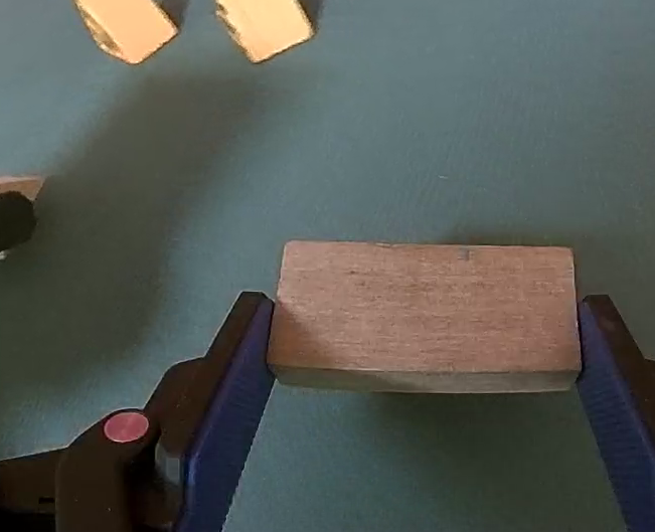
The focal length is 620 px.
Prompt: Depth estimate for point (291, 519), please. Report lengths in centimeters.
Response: 15 centimeters

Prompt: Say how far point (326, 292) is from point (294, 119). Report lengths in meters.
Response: 0.13 meters

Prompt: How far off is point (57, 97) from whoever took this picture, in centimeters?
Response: 29 centimeters

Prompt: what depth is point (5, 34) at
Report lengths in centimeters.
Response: 37 centimeters

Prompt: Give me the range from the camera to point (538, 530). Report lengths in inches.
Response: 5 inches

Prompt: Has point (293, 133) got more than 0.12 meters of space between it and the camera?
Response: Yes

